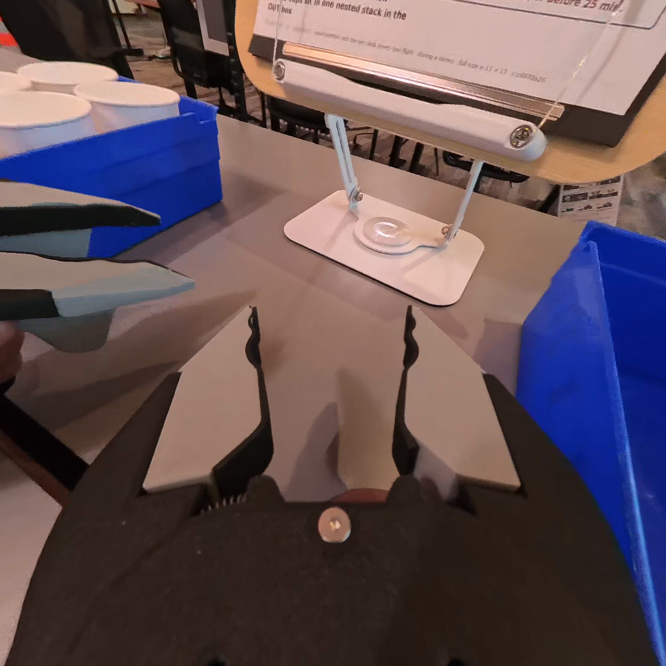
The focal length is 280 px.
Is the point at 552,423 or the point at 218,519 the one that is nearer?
the point at 218,519

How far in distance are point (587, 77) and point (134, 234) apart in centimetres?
38.6

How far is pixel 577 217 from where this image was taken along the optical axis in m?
1.783

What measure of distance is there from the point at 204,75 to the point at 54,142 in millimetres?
2756

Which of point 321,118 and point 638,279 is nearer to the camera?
point 638,279

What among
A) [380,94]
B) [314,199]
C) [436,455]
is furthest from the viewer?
[314,199]

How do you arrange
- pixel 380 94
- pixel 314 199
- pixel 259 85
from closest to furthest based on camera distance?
pixel 380 94 < pixel 259 85 < pixel 314 199

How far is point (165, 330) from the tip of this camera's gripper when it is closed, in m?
0.168

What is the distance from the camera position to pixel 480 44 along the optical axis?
17.6cm

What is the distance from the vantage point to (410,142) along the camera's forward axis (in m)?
2.896

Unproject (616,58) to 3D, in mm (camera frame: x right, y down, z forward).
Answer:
(155, -150, 153)

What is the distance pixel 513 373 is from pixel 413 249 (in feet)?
0.582

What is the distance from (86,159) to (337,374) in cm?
27.3

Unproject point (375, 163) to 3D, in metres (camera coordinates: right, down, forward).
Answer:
(0.079, -0.314, 0.516)

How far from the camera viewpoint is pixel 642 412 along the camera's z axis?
22.7 cm

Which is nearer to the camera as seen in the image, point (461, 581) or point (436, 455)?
point (461, 581)

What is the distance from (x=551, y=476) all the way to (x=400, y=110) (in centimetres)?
22.6

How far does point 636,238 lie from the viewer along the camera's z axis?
0.672 feet

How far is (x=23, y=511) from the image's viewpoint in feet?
0.507

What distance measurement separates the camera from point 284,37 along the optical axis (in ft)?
0.752

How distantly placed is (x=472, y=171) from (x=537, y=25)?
0.080 meters

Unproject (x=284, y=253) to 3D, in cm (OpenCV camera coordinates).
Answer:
(-5.6, -9.3, 32.4)

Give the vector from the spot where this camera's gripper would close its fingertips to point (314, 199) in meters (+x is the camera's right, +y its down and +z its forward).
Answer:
(-0.026, -0.182, 0.259)

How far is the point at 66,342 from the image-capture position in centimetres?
15.2

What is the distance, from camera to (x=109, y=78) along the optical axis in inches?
12.11

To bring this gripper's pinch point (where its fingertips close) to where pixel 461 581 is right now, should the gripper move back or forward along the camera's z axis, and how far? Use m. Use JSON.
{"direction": "back", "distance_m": 0.109}

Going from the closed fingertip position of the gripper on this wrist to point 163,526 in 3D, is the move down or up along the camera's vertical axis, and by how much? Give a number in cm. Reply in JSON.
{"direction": "down", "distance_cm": 5.1}
